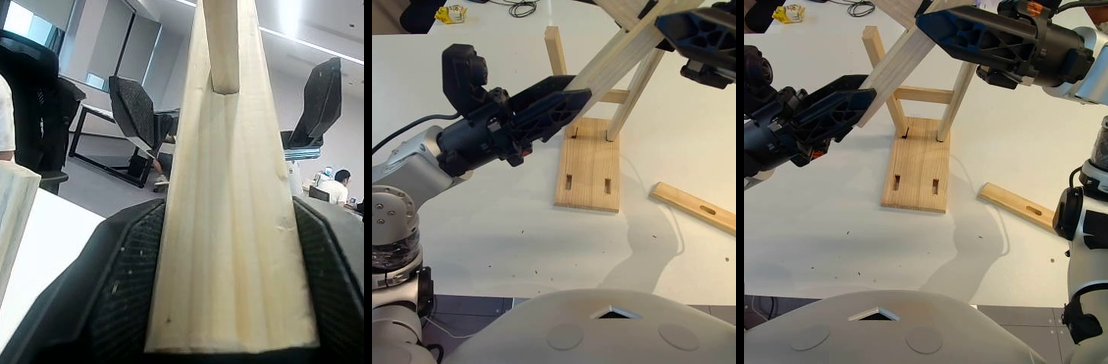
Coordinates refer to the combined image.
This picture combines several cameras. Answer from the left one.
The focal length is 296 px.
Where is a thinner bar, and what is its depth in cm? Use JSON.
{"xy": [218, 8], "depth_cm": 9.1}
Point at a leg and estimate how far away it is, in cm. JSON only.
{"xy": [231, 225], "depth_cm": 8.5}
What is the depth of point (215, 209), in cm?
8.9
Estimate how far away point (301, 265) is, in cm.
7.6
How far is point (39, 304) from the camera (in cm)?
5.7
